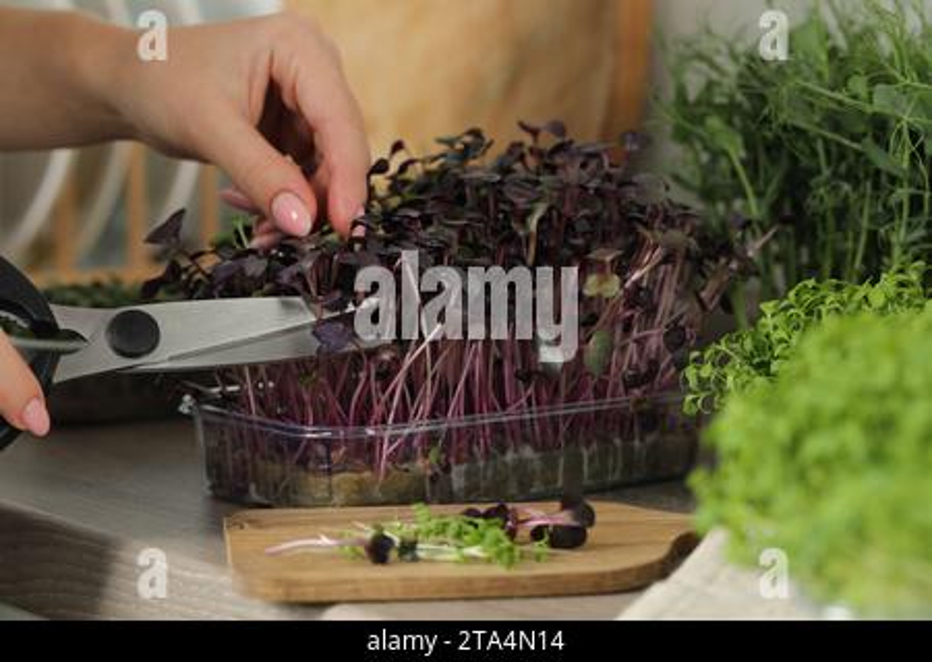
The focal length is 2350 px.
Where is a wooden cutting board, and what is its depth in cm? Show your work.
Pixel: (359, 580)
Opposite edges: (230, 563), (694, 543)
Span in the image = √((694 - 230)² + (563 - 543)²) = 464 px
Actual span ≈ 14.1 cm
Depth = focal length × actual span / span in the image = 2350 × 14.1 / 464 = 71.4 cm
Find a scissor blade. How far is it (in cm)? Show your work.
Pixel: (193, 334)
Opposite edges: (63, 358), (311, 313)
Span in the image = √((311 - 63)² + (358 - 313)²) = 252 px
Actual span ≈ 8.5 cm
Depth = focal length × actual span / span in the image = 2350 × 8.5 / 252 = 79.3 cm
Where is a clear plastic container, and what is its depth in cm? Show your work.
Pixel: (444, 456)
Opposite edges: (208, 464), (696, 443)
Span in the image = √((696 - 208)² + (464 - 443)²) = 488 px
Actual span ≈ 17.1 cm
Depth = focal length × actual span / span in the image = 2350 × 17.1 / 488 = 82.3 cm
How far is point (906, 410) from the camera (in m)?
0.579
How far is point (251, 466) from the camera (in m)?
0.821
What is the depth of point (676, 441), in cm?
86.3
